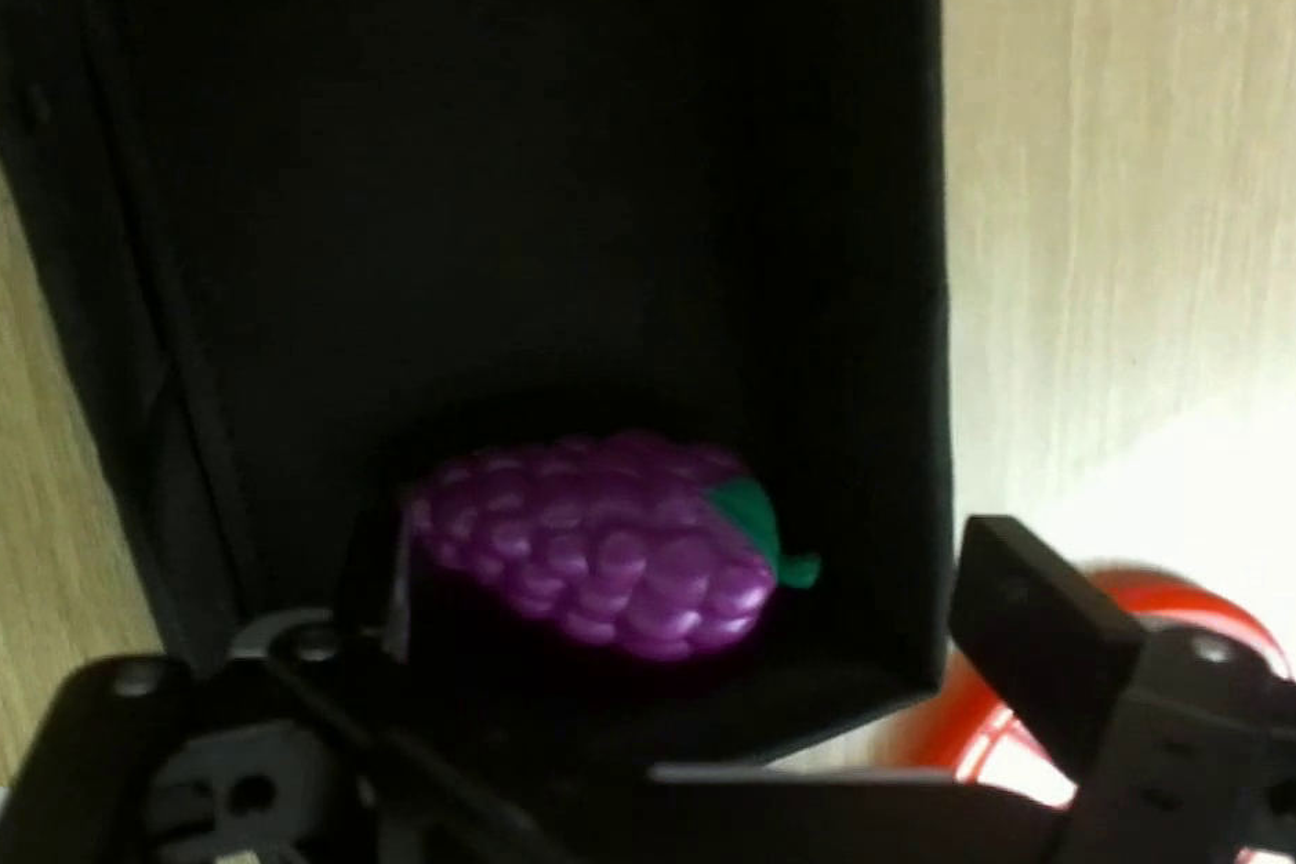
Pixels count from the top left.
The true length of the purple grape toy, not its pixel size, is 9 cm.
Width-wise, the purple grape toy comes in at 4 cm.
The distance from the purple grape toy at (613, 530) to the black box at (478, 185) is 8 cm.
